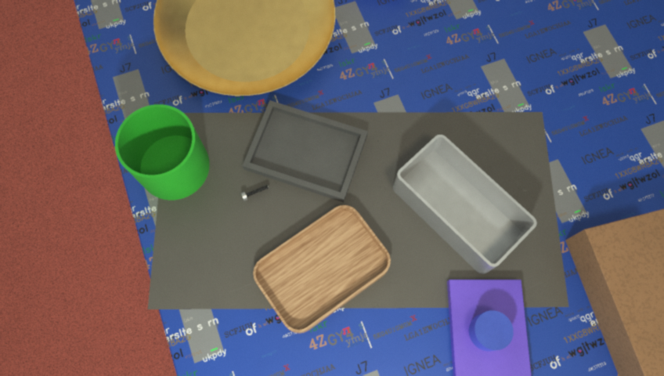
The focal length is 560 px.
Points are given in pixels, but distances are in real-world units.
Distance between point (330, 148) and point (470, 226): 201 millimeters
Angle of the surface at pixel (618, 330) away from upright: 0 deg
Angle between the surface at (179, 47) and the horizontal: 34 deg
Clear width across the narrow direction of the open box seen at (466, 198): 73 millimeters
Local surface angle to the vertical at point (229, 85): 56 deg
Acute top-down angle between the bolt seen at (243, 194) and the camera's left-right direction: 24 deg
